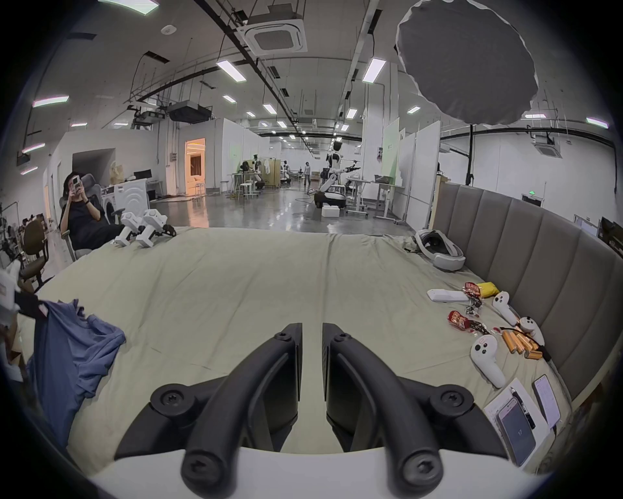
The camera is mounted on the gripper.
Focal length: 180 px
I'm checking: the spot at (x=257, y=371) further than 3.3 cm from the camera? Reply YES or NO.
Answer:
YES
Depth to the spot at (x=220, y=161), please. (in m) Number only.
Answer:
5.811
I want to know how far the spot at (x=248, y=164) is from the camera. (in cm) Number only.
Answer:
604.3
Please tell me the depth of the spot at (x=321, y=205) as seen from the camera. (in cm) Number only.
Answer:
400.2
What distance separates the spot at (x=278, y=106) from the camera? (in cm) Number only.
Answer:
604.3
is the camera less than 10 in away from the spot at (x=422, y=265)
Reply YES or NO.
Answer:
NO
